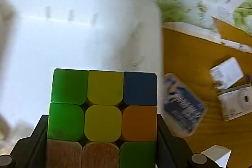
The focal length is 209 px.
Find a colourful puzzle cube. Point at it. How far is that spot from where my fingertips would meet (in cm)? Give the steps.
Where the fingertips would meet: at (99, 120), depth ≈ 13.1 cm
Colourful puzzle cube: at (103, 124), depth ≈ 9.5 cm
Forward = object depth - fingertip depth = 9.5 - 13.1 = -3.6 cm
Right of the fingertips ≈ 0.2 cm
Down from the fingertips ≈ -0.8 cm
Total distance = √(forward² + right² + down²) = √((-3.6)² + 0.2² + (-0.8)²) = 3.7 cm
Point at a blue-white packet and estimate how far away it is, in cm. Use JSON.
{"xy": [184, 110], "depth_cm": 28.2}
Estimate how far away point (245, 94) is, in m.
0.324
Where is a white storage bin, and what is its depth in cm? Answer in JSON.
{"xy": [38, 42], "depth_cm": 31.5}
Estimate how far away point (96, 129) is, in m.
0.094
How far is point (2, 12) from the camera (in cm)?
30.0
